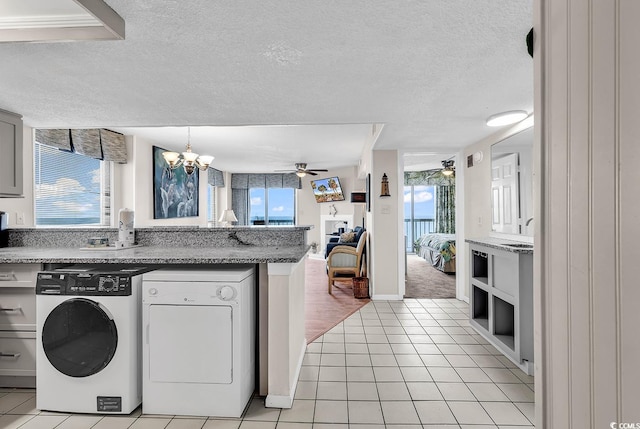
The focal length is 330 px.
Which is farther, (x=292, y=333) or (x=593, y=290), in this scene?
(x=292, y=333)

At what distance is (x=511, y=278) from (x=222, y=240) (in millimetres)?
2381

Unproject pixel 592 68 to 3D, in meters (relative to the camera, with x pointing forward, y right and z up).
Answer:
(0.47, 0.40, 0.21)

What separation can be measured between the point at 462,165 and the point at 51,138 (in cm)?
506

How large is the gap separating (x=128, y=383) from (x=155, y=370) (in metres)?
0.18

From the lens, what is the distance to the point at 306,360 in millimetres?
2719

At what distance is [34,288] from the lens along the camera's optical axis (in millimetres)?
2182

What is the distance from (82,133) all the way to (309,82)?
3.33 meters

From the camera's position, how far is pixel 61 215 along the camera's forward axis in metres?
3.84

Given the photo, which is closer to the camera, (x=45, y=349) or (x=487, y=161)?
(x=45, y=349)

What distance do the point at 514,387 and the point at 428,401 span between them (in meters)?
0.67

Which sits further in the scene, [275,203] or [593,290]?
[275,203]

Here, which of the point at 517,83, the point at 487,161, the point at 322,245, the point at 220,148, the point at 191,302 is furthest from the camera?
the point at 322,245

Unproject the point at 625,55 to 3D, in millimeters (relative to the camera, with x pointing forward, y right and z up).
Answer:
(424, 396, 206)

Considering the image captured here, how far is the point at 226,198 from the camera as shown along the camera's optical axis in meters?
9.16

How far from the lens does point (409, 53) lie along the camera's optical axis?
6.23 ft

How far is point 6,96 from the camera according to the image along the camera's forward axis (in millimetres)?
2516

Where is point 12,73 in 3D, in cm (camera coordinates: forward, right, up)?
(213, -201, 92)

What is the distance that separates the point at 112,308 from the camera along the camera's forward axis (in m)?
1.94

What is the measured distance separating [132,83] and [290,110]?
1221 millimetres

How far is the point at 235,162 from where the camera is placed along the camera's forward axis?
300 inches

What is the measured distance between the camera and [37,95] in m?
2.50

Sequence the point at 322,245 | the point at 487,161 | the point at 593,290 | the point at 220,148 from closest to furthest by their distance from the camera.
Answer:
the point at 593,290, the point at 487,161, the point at 220,148, the point at 322,245
